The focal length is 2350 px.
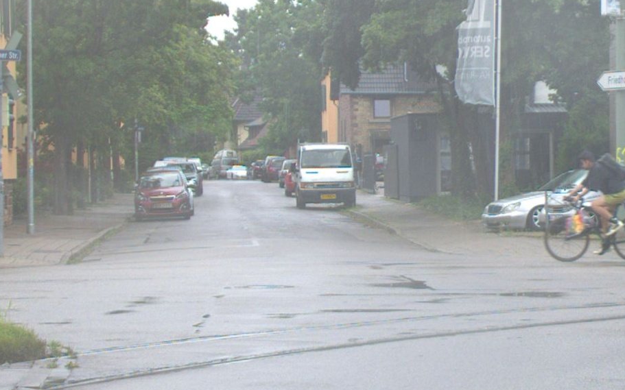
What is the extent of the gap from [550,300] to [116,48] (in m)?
43.5

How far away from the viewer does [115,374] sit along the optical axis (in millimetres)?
17040

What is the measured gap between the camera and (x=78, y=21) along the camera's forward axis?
67.2 m

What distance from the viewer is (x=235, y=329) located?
21.3m

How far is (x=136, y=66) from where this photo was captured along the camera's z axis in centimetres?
6632

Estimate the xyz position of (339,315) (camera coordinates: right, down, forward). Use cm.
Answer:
(27, 120, 2348)

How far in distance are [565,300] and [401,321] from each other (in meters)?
3.38

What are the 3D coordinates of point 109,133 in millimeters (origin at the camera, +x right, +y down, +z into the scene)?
(-6334, -1920, 73417)

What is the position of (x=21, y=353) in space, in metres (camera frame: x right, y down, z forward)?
(-2.24, 1.22, 18.18)

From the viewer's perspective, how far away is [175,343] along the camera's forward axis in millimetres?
19753

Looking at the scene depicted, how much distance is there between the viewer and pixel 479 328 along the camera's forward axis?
21333 millimetres

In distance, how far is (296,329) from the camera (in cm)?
2147

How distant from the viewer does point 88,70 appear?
65470 mm

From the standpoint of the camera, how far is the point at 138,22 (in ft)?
225
